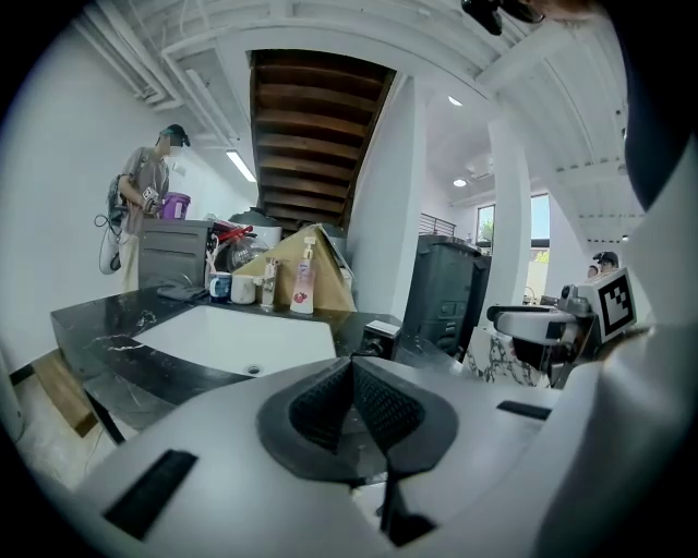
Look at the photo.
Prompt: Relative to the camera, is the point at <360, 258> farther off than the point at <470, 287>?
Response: Yes.

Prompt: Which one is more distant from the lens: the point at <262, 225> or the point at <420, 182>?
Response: point at <262, 225>

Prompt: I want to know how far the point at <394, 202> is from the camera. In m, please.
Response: 1.06

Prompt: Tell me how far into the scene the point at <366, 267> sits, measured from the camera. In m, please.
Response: 1.49

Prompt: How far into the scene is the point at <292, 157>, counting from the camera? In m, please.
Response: 1.65

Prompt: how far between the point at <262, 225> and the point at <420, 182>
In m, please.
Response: 1.30

